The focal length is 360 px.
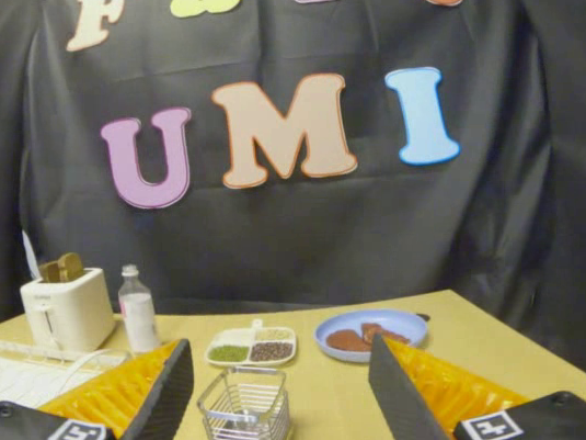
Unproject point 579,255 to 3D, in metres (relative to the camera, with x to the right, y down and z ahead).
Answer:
(0.764, 0.119, 0.727)

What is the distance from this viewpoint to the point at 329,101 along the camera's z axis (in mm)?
886

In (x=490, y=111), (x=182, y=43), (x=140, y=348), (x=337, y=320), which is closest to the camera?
(x=140, y=348)

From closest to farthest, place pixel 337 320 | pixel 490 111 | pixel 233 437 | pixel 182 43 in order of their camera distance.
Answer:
pixel 233 437, pixel 337 320, pixel 490 111, pixel 182 43

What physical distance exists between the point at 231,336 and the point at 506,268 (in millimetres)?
715

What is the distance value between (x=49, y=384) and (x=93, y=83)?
967mm

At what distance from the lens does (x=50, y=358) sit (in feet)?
1.655

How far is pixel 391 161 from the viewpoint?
87.5cm

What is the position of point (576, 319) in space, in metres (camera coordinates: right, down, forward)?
(0.773, 0.324, 0.713)

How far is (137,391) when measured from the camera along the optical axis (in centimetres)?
10.0

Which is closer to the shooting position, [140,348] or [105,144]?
[140,348]

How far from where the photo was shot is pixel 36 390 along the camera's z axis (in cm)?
38.8

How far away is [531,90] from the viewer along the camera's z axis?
792mm

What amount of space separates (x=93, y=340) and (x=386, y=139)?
0.850 metres

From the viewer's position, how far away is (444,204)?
846mm

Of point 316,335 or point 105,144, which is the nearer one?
point 316,335

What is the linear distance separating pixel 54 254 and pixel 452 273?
3.785 ft

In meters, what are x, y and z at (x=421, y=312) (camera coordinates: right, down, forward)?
(0.260, 0.216, 0.676)

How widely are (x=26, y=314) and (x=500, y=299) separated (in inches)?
42.95

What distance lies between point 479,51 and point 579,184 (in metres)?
0.513

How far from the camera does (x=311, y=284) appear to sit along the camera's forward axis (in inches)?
36.57

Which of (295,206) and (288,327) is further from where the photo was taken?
(295,206)

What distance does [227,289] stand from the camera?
947 millimetres
